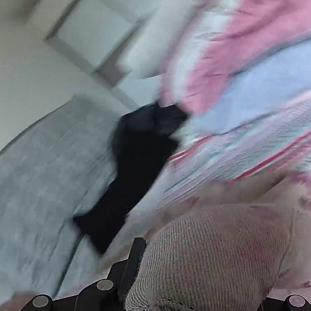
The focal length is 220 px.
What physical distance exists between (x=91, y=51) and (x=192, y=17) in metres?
2.09

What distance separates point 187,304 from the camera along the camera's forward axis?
5.5 centimetres

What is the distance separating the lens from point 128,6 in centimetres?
185.1

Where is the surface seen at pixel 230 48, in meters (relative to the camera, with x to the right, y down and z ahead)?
(0.171, -0.258, 0.448)

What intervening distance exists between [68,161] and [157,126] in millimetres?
572

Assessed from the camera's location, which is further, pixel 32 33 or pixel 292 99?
pixel 32 33

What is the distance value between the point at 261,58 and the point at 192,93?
8.33 inches

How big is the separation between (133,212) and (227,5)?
66.7cm

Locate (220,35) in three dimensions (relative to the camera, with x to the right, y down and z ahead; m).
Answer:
(0.142, -0.282, 0.430)

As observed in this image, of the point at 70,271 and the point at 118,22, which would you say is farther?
the point at 118,22

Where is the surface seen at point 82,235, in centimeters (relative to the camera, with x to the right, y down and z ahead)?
(-35.1, 36.8, 93.1)

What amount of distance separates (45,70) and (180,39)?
1746mm

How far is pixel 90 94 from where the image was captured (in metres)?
1.97

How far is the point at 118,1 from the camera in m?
1.82

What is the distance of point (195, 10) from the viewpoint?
42.1cm

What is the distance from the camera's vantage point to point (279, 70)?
16.48 inches

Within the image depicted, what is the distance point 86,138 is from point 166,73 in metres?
0.97

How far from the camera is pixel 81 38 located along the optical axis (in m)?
2.09

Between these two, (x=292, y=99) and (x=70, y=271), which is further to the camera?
(x=70, y=271)

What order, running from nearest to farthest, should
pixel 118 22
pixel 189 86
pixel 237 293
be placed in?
pixel 237 293 < pixel 189 86 < pixel 118 22

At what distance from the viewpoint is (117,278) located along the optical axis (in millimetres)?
81

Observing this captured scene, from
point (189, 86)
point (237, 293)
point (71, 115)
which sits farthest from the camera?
point (71, 115)

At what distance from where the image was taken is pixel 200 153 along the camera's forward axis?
63.9 centimetres
